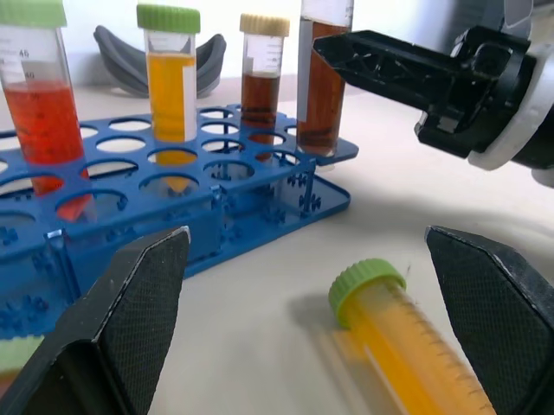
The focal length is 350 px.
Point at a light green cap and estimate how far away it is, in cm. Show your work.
Location: (364, 272)
Endpoints: (331, 308), (392, 267)
Span in the image = √((392 - 331)² + (308 - 267)²) = 73 px
True span ≈ 3.4 cm
Depth = focal length × true span / span in the image = 350 × 3.4 / 73 = 16.3 cm
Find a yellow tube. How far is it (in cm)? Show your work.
Location: (377, 307)
Endpoints: (379, 372), (435, 330)
Span in the image = √((435 - 379)² + (372 - 330)²) = 70 px
True span ≈ 2.8 cm
Depth = focal length × true span / span in the image = 350 × 2.8 / 70 = 14.0 cm
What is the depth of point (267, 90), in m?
0.261
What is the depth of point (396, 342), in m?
0.131
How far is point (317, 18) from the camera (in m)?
0.188
